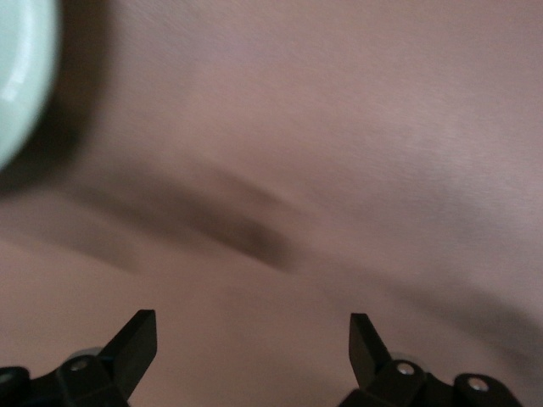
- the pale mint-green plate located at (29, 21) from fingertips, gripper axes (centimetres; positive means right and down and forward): (-9, -14, -2)
